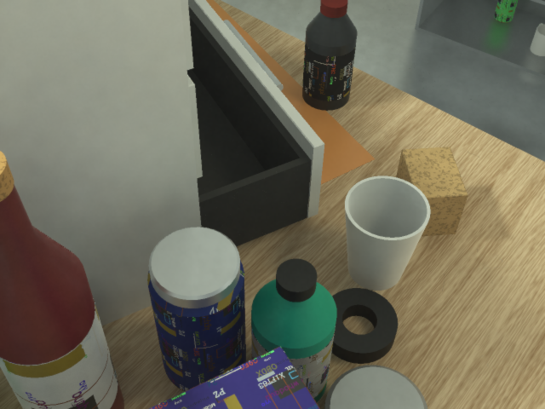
> From the box located at [436, 186], how far is pixel [105, 224]?
12.9 inches.
> From the cup located at [383, 217], how far is the bottle located at [329, 57]?
8.5 inches.
> From pixel [325, 156], how far is pixel [98, 242]?
12.7 inches.
> From pixel [127, 111], how far is pixel [410, 122]?
17.6 inches.
> From pixel [367, 100], how far is pixel [256, 150]?
7.1 inches.
